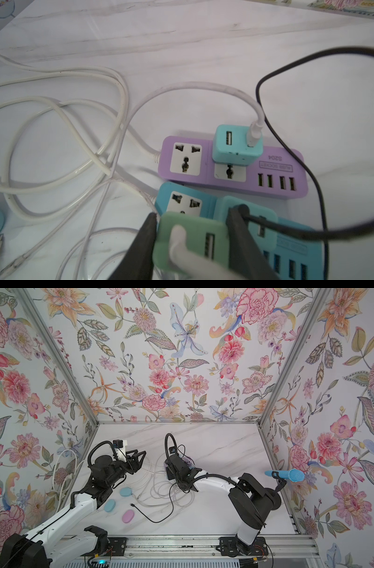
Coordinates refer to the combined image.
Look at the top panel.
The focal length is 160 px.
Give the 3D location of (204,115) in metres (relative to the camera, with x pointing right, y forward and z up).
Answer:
(0.025, 0.230, 0.034)

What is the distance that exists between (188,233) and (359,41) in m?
0.403

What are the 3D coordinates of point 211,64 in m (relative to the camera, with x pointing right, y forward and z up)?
(0.042, 0.265, 0.121)

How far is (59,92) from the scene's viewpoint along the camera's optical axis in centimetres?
26.3

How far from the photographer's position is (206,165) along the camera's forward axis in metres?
0.177

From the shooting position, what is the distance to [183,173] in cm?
17.4

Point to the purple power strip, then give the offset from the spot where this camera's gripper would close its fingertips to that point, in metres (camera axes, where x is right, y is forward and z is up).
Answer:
[279, 169], offset (0.100, 0.074, 0.018)

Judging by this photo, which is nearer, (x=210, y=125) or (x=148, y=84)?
(x=210, y=125)

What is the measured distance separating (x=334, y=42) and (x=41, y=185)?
500 millimetres

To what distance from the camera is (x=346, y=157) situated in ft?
0.652

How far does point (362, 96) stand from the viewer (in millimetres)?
228

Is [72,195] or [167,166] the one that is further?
[72,195]

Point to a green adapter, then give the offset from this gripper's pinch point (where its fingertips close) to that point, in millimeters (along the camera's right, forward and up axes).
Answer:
(192, 242), offset (3, -11, -4)

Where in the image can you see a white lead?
(178, 242)

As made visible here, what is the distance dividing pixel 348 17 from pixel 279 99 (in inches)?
9.20

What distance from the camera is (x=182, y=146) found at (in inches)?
7.44

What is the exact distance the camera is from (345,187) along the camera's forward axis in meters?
0.187

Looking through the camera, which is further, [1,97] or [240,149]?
[1,97]

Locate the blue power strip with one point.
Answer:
[288,245]

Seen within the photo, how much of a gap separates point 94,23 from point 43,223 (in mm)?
358

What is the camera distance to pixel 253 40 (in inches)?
11.05
